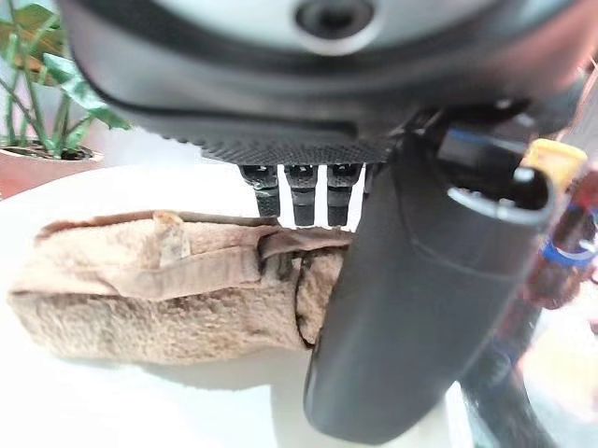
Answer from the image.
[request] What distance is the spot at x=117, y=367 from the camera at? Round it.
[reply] 0.13m
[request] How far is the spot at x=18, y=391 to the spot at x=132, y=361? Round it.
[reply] 0.05m
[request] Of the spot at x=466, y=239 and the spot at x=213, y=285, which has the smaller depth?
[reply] the spot at x=466, y=239
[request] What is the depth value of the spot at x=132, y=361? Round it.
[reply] 0.13m
